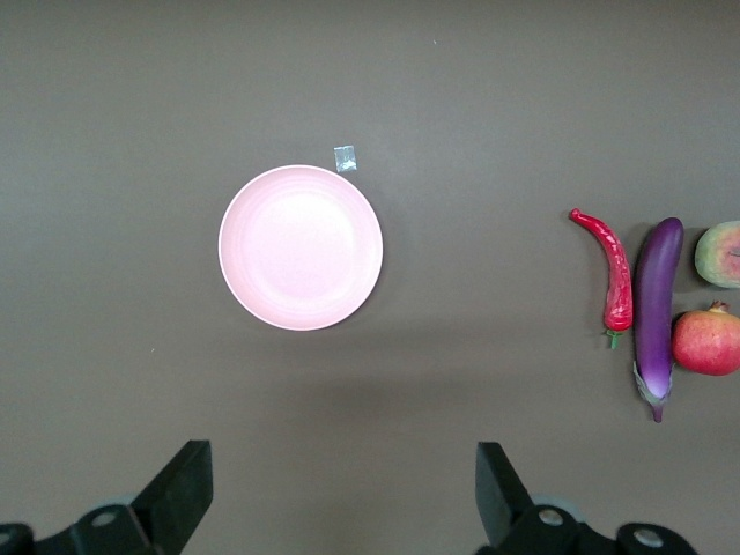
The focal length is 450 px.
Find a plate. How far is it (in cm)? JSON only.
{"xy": [298, 236], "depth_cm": 55.2}
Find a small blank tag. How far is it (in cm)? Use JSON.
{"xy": [342, 153], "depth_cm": 54.5}
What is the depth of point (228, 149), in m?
0.55
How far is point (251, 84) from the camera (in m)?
0.54
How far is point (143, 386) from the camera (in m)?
0.58
